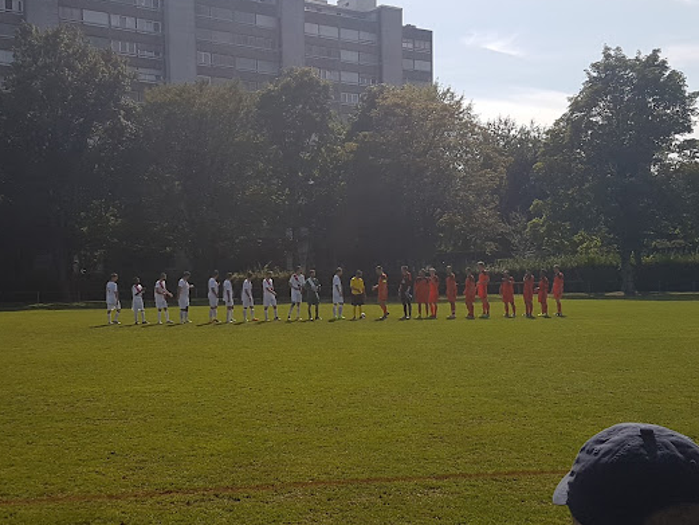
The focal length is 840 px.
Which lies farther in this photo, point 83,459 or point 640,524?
point 83,459

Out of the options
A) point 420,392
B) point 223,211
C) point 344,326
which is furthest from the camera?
point 223,211

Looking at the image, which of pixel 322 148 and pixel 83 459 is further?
pixel 322 148

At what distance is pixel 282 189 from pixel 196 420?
5683cm

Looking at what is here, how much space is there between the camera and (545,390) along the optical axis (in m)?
12.7

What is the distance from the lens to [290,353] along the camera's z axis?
19.0m

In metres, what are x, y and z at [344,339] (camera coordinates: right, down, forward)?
(-0.15, 2.12, 23.21)

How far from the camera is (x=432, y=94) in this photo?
6665 centimetres

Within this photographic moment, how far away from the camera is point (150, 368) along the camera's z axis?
16378 millimetres

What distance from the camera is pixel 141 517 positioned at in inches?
267

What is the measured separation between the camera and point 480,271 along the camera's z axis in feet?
113

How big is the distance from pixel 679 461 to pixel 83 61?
65050 millimetres

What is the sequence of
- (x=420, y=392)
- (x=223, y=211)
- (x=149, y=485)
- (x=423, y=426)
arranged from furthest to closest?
(x=223, y=211), (x=420, y=392), (x=423, y=426), (x=149, y=485)

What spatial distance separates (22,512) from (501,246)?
242ft

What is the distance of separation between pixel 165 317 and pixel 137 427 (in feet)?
77.2

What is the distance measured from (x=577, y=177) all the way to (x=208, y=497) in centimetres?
6108

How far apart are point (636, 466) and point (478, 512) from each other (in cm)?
522

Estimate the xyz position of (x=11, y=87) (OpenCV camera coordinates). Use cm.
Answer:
(-2368, -1221, 5941)

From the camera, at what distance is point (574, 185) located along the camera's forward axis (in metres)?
65.0

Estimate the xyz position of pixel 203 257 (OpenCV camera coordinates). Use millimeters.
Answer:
(-10788, -391, 62004)

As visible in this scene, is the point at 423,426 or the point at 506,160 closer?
the point at 423,426

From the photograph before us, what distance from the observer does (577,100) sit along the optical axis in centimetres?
6519

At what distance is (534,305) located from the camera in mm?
43082
